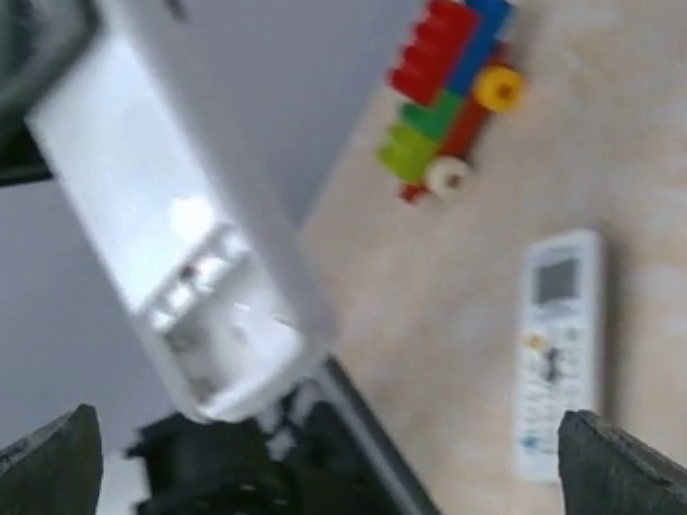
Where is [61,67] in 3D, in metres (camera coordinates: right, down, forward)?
(-0.065, -0.044, 0.198)

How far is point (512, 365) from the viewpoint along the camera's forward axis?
1.581ft

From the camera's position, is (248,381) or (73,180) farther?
(73,180)

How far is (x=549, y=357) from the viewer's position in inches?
16.96

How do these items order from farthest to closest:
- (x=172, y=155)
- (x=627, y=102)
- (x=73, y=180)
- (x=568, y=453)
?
1. (x=627, y=102)
2. (x=73, y=180)
3. (x=172, y=155)
4. (x=568, y=453)

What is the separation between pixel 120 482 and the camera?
1.513 ft

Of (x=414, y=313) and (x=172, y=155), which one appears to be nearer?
(x=172, y=155)

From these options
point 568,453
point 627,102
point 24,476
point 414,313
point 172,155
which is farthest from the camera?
point 414,313

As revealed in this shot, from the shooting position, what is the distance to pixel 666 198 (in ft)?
1.412

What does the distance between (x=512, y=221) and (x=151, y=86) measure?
0.365 meters

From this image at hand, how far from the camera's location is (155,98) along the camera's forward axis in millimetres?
184

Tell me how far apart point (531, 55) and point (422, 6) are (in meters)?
0.209

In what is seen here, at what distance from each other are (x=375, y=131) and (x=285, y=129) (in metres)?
0.097

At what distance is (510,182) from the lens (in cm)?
53.2

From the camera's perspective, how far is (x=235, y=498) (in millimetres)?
448

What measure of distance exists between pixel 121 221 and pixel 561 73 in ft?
1.265

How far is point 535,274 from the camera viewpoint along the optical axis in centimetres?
45.7

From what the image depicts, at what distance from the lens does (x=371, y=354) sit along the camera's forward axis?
59.5 cm

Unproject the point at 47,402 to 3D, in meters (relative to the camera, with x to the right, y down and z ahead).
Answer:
(-0.274, 0.135, 0.777)

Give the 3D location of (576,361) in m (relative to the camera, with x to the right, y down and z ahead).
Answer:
(0.116, 0.052, 0.415)

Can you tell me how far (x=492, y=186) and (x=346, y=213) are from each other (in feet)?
0.539

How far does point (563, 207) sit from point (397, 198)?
0.541ft

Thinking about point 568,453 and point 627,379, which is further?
point 627,379
